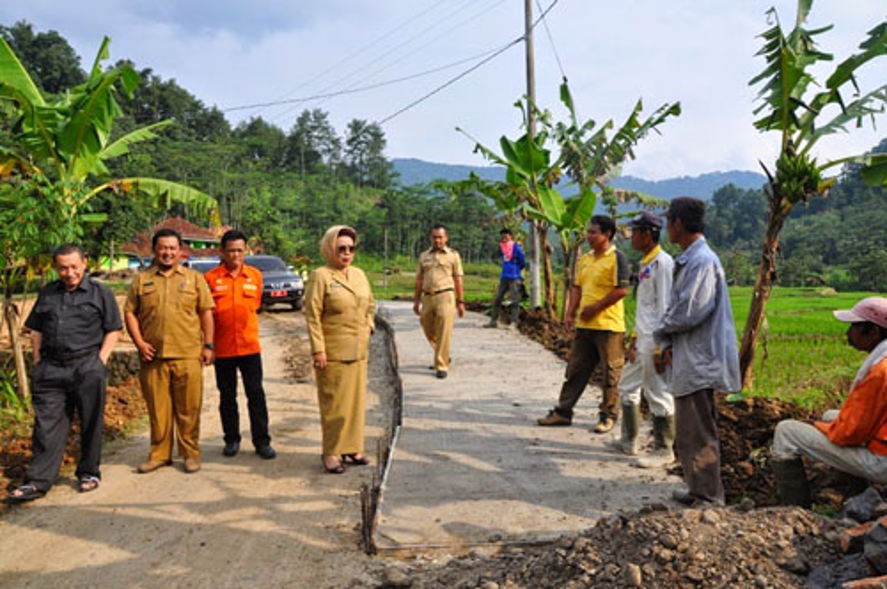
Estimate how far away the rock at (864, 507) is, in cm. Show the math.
Edge pixels: (844, 514), (886, 491)
Real span ~ 20.4 cm
Span in the image = sqrt((886 - 844)**2 + (514 - 491)**2) = 48 px
Focal length ~ 640 px
Distance from the camera = focal length * real span / span in the image = 640 * 20.4 / 48 = 272.0 cm
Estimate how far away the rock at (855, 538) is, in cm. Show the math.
Edge pixels: (839, 535), (878, 523)
Real span ~ 15.6 cm
Span in the image = sqrt((878 - 839)**2 + (535 - 523)**2) = 41 px
Distance from the camera = focal length * real span / span in the image = 640 * 15.6 / 41 = 243.5 cm
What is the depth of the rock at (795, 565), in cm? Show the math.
Edge pixels: (779, 559), (809, 571)
Real span ~ 12.2 cm
Span in the image = sqrt((809 - 779)**2 + (571 - 559)**2) = 32 px
Distance from the camera = focal length * real span / span in the image = 640 * 12.2 / 32 = 244.0 cm
